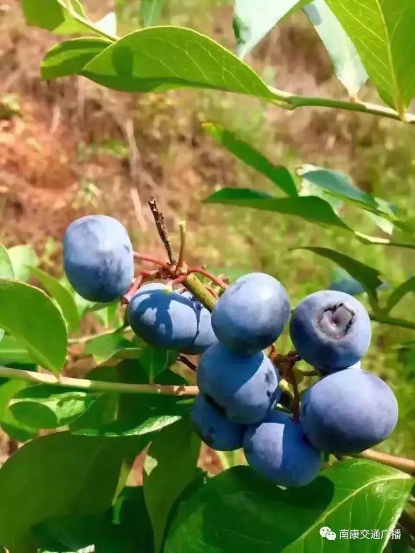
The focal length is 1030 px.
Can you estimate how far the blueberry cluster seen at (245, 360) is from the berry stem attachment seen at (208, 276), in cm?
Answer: 1.7 cm
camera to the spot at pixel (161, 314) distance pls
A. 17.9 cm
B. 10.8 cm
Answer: A
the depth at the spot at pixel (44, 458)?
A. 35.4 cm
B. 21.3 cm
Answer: B
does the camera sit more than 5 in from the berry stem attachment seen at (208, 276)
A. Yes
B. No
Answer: A
